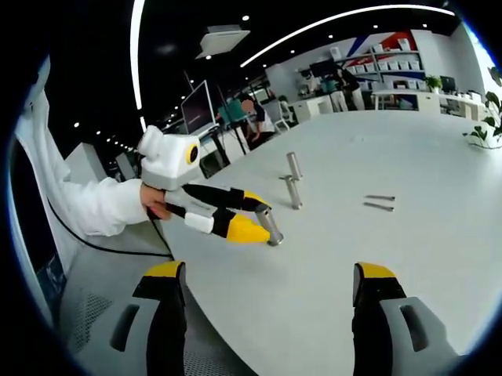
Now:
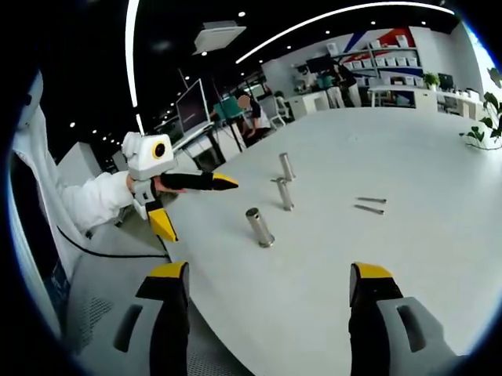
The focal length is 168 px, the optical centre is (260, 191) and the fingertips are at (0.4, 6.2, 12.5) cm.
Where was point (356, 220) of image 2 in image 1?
[365, 218]
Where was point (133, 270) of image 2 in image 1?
[133, 267]
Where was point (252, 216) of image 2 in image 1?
[262, 212]
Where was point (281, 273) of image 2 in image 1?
[290, 272]
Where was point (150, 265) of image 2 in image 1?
[148, 265]
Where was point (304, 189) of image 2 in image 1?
[311, 188]
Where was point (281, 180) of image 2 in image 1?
[289, 178]
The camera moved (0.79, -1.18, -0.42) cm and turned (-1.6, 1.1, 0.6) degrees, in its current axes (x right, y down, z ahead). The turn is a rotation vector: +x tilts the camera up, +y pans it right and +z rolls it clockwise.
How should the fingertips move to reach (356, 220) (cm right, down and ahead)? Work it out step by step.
Match in image 1: (365, 218)
Lens distortion: too large to triangulate
Depth by eye ≈ 21.9 cm
Right of the camera ≈ 14.3 cm
Down from the camera ≈ 4.3 cm
Offset = (right, down, depth) - fingertips = (14.3, 4.3, 21.9) - (0.4, 6.2, 12.5) = (13.9, -1.9, 9.4) cm
Would closing now pinch that exact spot? no
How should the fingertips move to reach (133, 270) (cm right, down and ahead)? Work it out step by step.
Match in image 1: (133, 267)
Lens distortion: too large to triangulate
Depth by eye ≈ 20.6 cm
Right of the camera ≈ -22.4 cm
Down from the camera ≈ 13.9 cm
Offset = (right, down, depth) - fingertips = (-22.4, 13.9, 20.6) - (0.4, 6.2, 12.5) = (-22.8, 7.7, 8.1) cm
Would closing now pinch that exact spot? no
